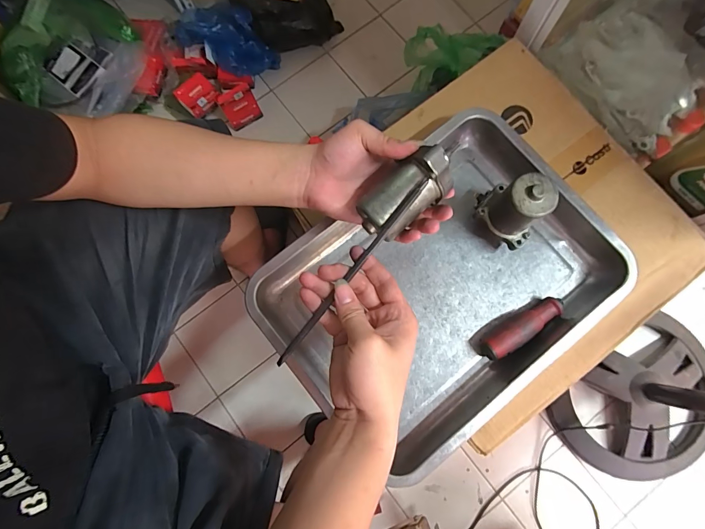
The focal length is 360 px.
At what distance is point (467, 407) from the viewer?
405mm

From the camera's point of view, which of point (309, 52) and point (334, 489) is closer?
point (334, 489)

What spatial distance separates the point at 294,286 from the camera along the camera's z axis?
0.460 metres

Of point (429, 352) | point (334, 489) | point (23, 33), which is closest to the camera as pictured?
point (334, 489)

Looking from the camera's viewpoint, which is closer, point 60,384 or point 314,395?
point 60,384

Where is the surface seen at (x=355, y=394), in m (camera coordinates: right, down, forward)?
(0.002, 0.104, 0.281)

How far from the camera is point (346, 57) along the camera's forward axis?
1027 millimetres

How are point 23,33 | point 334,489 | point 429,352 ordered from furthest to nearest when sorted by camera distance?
point 23,33, point 429,352, point 334,489

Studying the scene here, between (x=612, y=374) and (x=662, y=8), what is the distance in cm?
69.2

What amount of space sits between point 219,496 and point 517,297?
41.4cm

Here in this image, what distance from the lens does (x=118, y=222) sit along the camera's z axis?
0.405m

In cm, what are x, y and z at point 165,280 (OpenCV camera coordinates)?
(-23.4, 2.1, 44.4)

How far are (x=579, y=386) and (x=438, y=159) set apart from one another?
2.688 ft

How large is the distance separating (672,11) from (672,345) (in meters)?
0.690

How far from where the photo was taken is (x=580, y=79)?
1.763ft

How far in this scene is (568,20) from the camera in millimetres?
618

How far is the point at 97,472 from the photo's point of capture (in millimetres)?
347

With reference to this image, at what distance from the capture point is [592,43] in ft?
1.787

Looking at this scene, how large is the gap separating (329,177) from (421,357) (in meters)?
0.244

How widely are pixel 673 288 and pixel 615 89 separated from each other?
293 millimetres

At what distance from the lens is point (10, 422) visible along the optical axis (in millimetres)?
266

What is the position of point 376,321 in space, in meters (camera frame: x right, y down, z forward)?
(0.022, 0.052, 0.323)

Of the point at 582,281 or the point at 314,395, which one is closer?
the point at 314,395
